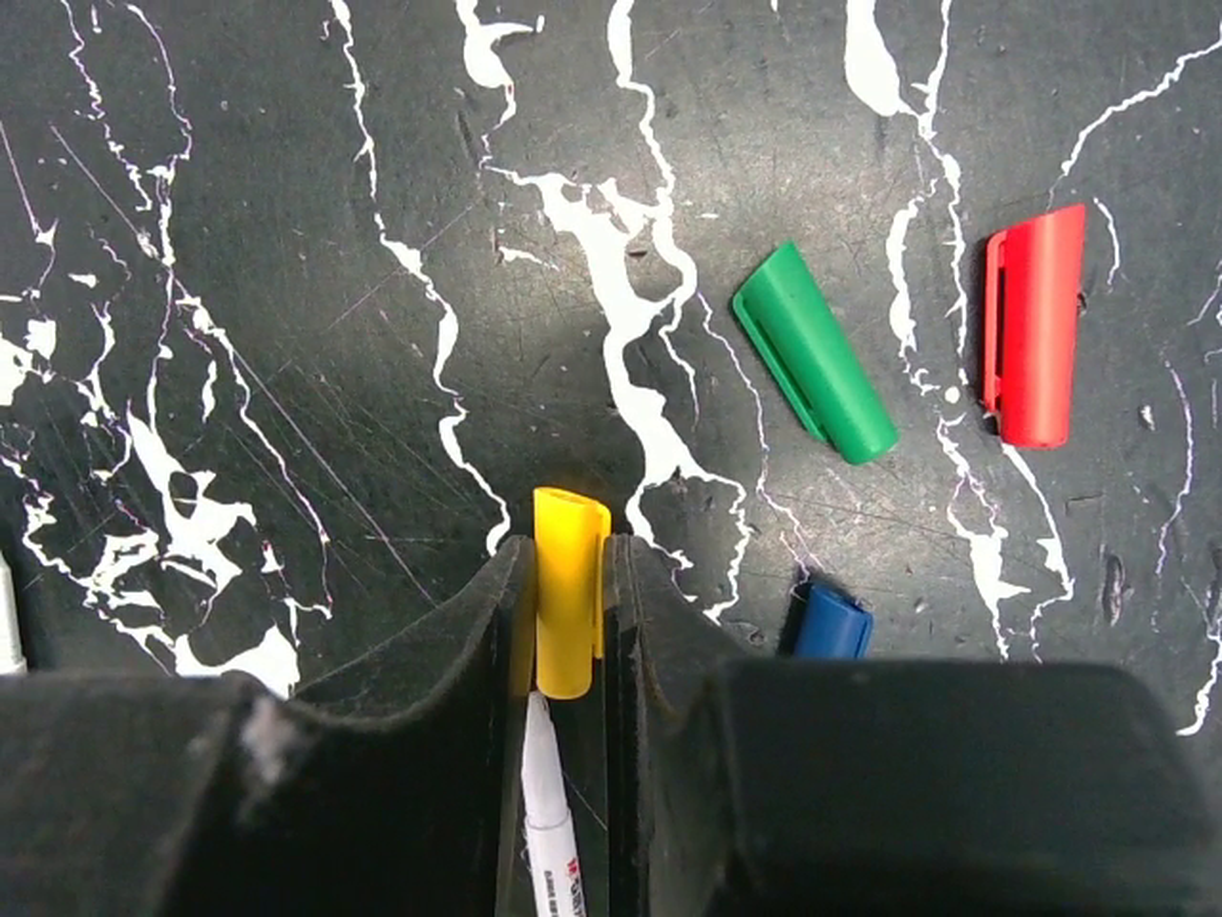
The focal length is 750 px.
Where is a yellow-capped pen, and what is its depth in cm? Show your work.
Position in the image: (569, 520)
Endpoints: (572, 493), (572, 698)
Span in the image = 698 - 493 = 205 px
Real span ≈ 4.2 cm
Distance = focal length × real span / span in the image = 750 × 4.2 / 205 = 15.4 cm
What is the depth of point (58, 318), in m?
0.149
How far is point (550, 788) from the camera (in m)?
0.158
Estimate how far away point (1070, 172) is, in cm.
13.5
